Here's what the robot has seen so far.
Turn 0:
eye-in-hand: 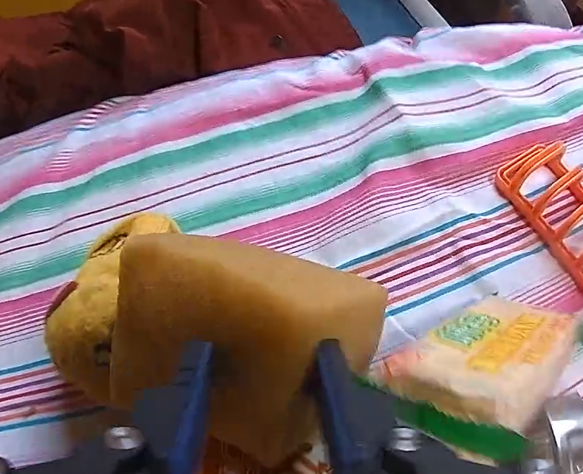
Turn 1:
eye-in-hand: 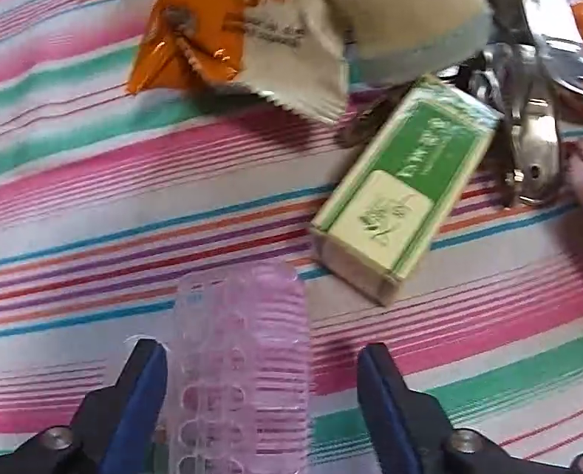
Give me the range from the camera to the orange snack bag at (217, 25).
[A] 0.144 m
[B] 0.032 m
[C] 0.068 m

A

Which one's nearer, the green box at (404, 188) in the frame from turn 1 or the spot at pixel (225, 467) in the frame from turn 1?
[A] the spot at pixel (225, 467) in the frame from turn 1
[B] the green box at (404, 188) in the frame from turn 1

A

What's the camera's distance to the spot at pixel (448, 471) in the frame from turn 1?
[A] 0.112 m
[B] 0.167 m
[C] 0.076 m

C

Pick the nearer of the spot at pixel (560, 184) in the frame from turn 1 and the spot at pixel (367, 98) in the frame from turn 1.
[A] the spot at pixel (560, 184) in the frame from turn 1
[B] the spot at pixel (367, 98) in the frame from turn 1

A

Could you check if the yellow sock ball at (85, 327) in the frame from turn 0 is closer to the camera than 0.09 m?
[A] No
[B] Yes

A

